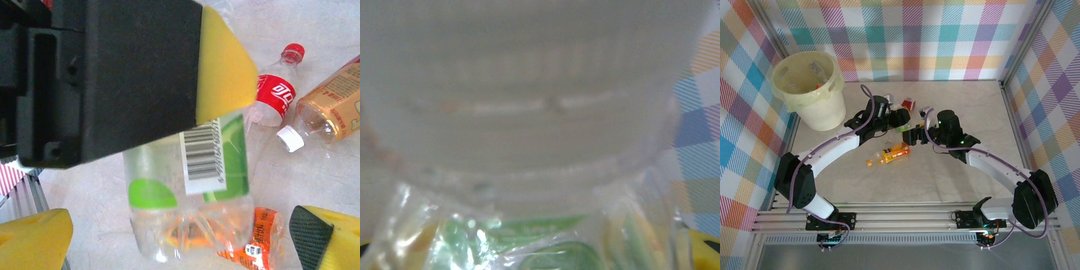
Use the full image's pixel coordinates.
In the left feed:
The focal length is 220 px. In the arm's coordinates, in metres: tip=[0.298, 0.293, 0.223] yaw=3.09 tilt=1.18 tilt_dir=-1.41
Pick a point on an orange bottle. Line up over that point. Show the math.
Orange bottle: pixel (332, 107)
Going straight down, the gripper lands at: (181, 219)
Error right in the picture ≈ 0.113 m
Error up in the picture ≈ 0.140 m
Picture right, in the arm's axes = (cos(yaw), sin(yaw)) = (cos(3.09), sin(3.09)) = (-0.999, 0.052)
Picture up, in the arm's axes = (-sin(yaw), cos(yaw)) = (-0.052, -0.999)
Move = error right × picture right + error up × picture up = 0.113 × (-0.999, 0.052) + 0.140 × (-0.052, -0.999) = (-0.120, -0.134) m
New position = tip + move = (0.298, 0.293) + (-0.120, -0.134) = (0.178, 0.159) m
Length of the move = √((-0.120)² + (-0.134)²) = 0.180 m
Lined up already (within 0.02 m)? 0.180 ≥ 0.02, so no
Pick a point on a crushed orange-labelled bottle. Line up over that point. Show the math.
Crushed orange-labelled bottle: pixel (259, 236)
Going straight down, the gripper lands at: (181, 219)
Error right in the picture ≈ 0.007 m
Error up in the picture ≈ 0.023 m (measured in the arm's xy plane; from this camera angle, the point appears below the landing spot)
Picture right, in the arm's axes = (cos(yaw), sin(yaw)) = (cos(3.09), sin(3.09)) = (-0.999, 0.052)
Picture up, in the arm's axes = (-sin(yaw), cos(yaw)) = (-0.052, -0.999)
Move = error right × picture right + error up × picture up = 0.007 × (-0.999, 0.052) + 0.023 × (-0.052, -0.999) = (-0.008, -0.023) m
New position = tip + move = (0.298, 0.293) + (-0.008, -0.023) = (0.290, 0.270) m
Length of the move = √((-0.008)² + (-0.023)²) = 0.024 m
Lined up already (within 0.02 m)? 0.024 ≥ 0.02, so no
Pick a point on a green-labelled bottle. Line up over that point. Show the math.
Green-labelled bottle: pixel (192, 185)
Going straight down, the gripper lands at: (181, 219)
Error right in the picture ≈ 0.011 m
Error up in the picture ≈ 0.009 m
Picture right, in the arm's axes = (cos(yaw), sin(yaw)) = (cos(3.09), sin(3.09)) = (-0.999, 0.052)
Picture up, in the arm's axes = (-sin(yaw), cos(yaw)) = (-0.052, -0.999)
Move = error right × picture right + error up × picture up = 0.011 × (-0.999, 0.052) + 0.009 × (-0.052, -0.999) = (-0.011, -0.008) m
New position = tip + move = (0.298, 0.293) + (-0.011, -0.008) = (0.287, 0.285) m
Length of the move = √((-0.011)² + (-0.008)²) = 0.014 m
Lined up already (within 0.02 m)? 0.014 < 0.02, so yes
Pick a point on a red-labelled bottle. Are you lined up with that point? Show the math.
Red-labelled bottle: pixel (273, 93)
Going straight down, the gripper lands at: (181, 219)
Error right in the picture ≈ 0.064 m
Error up in the picture ≈ 0.193 m
Picture right, in the arm's axes = (cos(yaw), sin(yaw)) = (cos(3.09), sin(3.09)) = (-0.999, 0.052)
Picture up, in the arm's axes = (-sin(yaw), cos(yaw)) = (-0.052, -0.999)
Move = error right × picture right + error up × picture up = 0.064 × (-0.999, 0.052) + 0.193 × (-0.052, -0.999) = (-0.074, -0.189) m
New position = tip + move = (0.298, 0.293) + (-0.074, -0.189) = (0.224, 0.104) m
Length of the move = √((-0.074)² + (-0.189)²) = 0.203 m
Lined up (within 0.02 m)? 0.203 ≥ 0.02, so no
